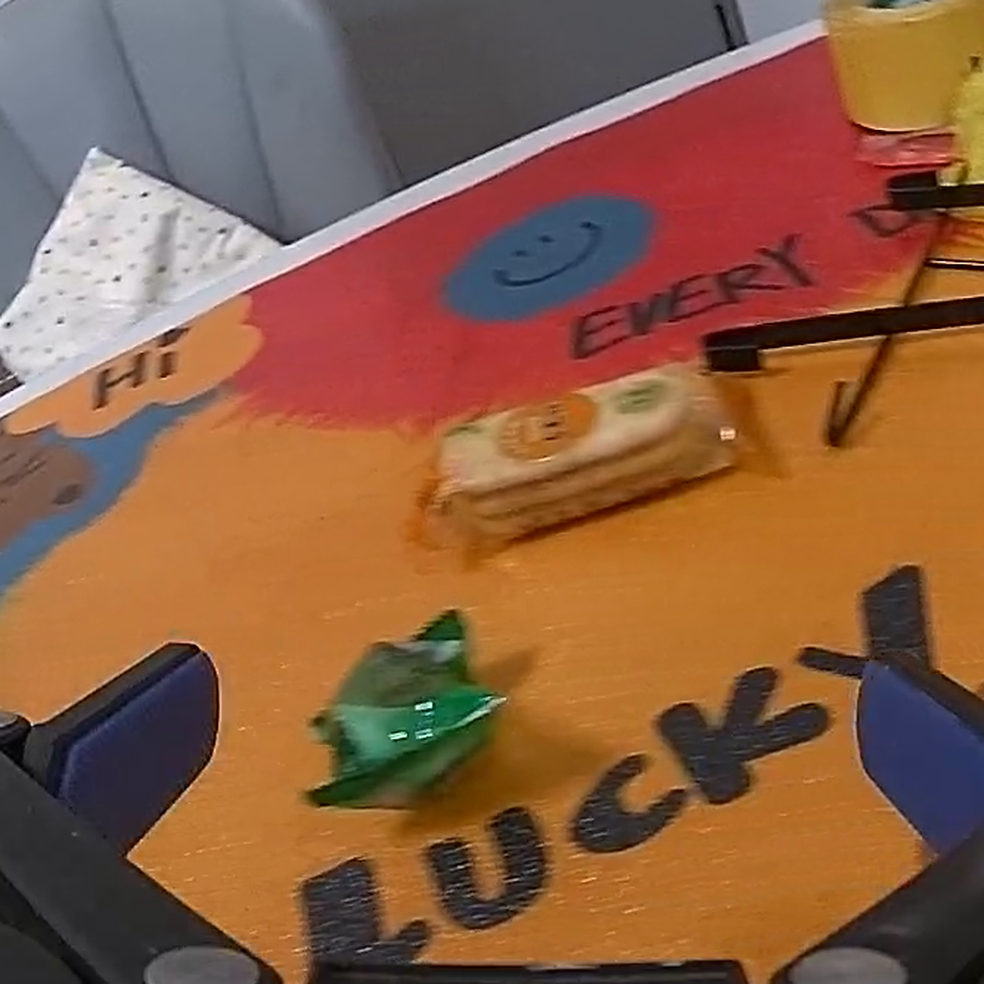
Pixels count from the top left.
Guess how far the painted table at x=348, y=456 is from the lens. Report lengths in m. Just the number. 0.404
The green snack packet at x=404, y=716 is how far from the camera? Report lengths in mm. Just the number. 249
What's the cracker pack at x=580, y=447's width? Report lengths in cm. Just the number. 3.7
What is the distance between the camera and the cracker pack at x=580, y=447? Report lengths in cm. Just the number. 32.0
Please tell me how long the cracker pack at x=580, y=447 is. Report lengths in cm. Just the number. 8.9
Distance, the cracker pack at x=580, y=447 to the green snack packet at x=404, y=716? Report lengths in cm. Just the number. 10.2
